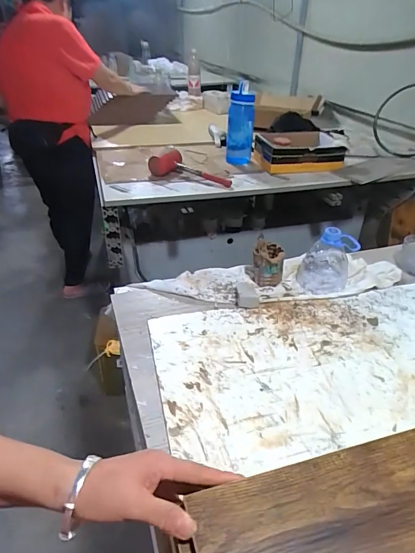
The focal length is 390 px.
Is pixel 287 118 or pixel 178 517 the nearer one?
pixel 178 517

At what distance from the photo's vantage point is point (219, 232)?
191.8 centimetres

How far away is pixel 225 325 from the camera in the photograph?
704 mm

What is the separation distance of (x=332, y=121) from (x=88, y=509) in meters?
2.402

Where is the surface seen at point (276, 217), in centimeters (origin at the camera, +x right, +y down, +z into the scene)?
(33.8, -28.6, 188.4)

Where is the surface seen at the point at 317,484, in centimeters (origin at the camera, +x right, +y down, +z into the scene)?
(9.6, 18.1, 33.5)

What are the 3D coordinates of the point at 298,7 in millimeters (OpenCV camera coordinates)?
(512, -1518, 2177)

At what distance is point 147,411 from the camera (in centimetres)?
54.9

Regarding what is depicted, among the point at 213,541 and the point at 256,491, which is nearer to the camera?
the point at 213,541

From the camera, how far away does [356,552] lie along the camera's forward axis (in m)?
0.292

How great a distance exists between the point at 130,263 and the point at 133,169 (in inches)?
15.81

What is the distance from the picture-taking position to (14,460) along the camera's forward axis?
0.325 m

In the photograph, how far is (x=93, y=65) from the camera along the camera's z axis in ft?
5.814

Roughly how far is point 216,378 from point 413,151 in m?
1.504

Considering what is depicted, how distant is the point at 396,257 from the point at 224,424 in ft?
2.122

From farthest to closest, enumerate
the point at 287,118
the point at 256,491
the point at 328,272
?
the point at 287,118 > the point at 328,272 > the point at 256,491

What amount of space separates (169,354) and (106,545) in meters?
0.937

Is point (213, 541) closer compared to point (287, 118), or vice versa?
point (213, 541)

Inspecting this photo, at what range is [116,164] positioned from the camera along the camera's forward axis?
1695 mm

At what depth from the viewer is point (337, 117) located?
2255 mm

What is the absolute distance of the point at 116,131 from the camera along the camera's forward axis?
219.2 centimetres

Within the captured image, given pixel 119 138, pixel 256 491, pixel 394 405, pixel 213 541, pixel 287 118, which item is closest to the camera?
pixel 213 541

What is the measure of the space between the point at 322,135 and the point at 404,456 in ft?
5.089
